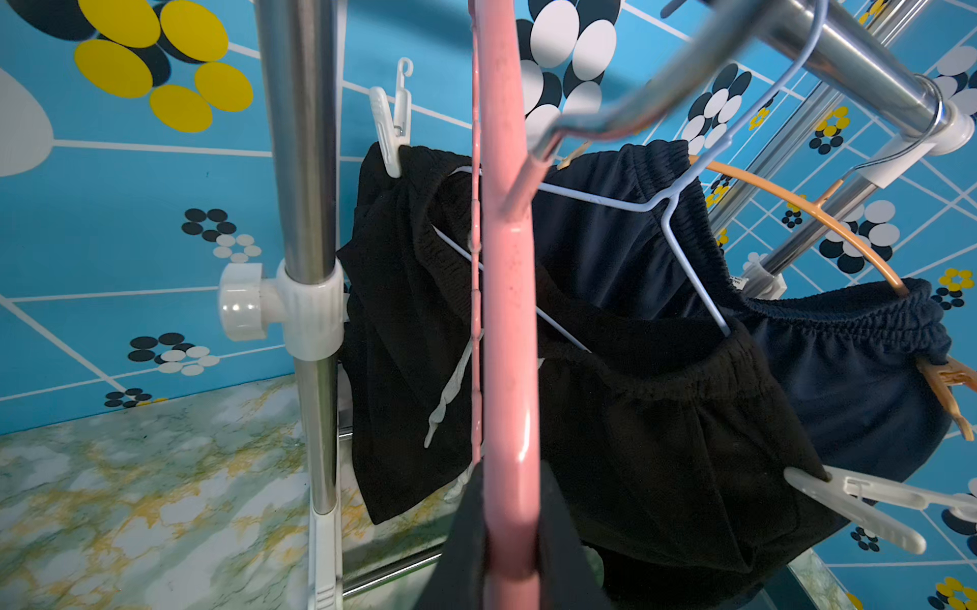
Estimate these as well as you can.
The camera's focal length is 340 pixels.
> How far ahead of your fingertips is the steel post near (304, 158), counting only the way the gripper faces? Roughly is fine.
54 mm
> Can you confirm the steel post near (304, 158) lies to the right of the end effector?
nope
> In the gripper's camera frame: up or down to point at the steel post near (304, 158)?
up
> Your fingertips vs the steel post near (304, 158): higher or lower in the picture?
lower
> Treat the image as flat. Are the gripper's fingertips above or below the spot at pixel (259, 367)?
below
